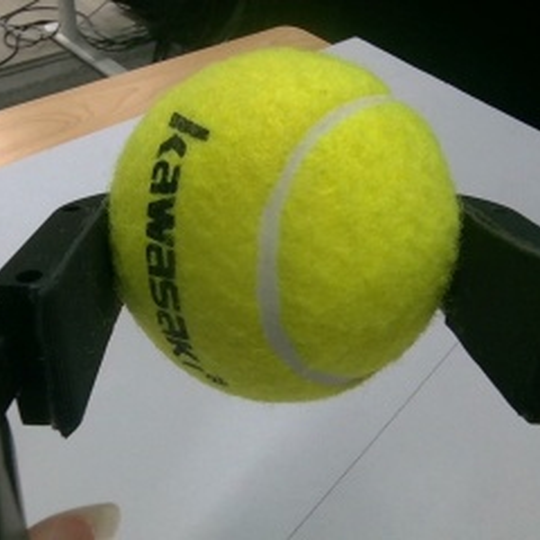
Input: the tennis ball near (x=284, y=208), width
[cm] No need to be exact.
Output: The tennis ball near (x=284, y=208): about 5 cm.
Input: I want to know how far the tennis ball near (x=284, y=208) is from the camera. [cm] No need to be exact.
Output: Its depth is about 6 cm.
